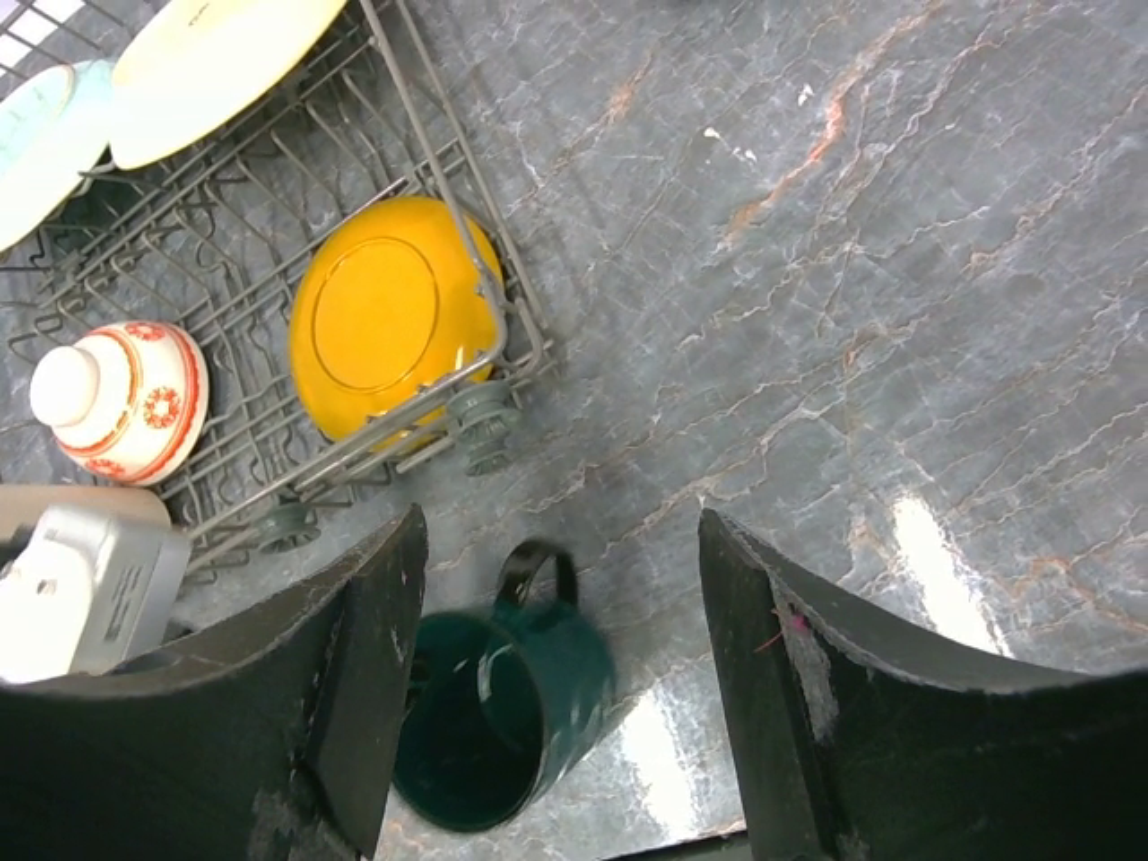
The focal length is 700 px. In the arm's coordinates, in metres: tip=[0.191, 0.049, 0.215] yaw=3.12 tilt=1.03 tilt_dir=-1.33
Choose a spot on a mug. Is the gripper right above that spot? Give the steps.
Mug: at (512, 695)
Spot straight below the gripper: (732, 519)
Gap right in the picture ≈ -0.105 m
Gap up in the picture ≈ -0.085 m
Picture right, in the arm's axes = (cos(yaw), sin(yaw)) = (cos(3.12), sin(3.12)) = (-1.000, 0.022)
Picture up, in the arm's axes = (-sin(yaw), cos(yaw)) = (-0.022, -1.000)
Move = gap right × picture right + gap up × picture up = -0.105 × (-1.000, 0.022) + (-0.085) × (-0.022, -1.000) = (0.107, 0.083) m
Target = tip + move = (0.191, 0.049) + (0.107, 0.083) = (0.298, 0.132) m
Length of the move = √(0.107² + 0.083²) = 0.135 m
Lined up (within 0.02 m)? 0.135 ≥ 0.02, so no
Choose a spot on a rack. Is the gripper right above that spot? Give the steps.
Rack: at (201, 241)
Spot straight below the gripper: (732, 519)
Gap right in the picture ≈ -0.353 m
Gap up in the picture ≈ 0.190 m
Picture right, in the arm's axes = (cos(yaw), sin(yaw)) = (cos(3.12), sin(3.12)) = (-1.000, 0.022)
Picture up, in the arm's axes = (-sin(yaw), cos(yaw)) = (-0.022, -1.000)
Move = gap right × picture right + gap up × picture up = -0.353 × (-1.000, 0.022) + 0.190 × (-0.022, -1.000) = (0.349, -0.198) m
Target = tip + move = (0.191, 0.049) + (0.349, -0.198) = (0.540, -0.149) m
Length of the move = √(0.349² + (-0.198)²) = 0.401 m
Lined up (within 0.02 m)? 0.401 ≥ 0.02, so no
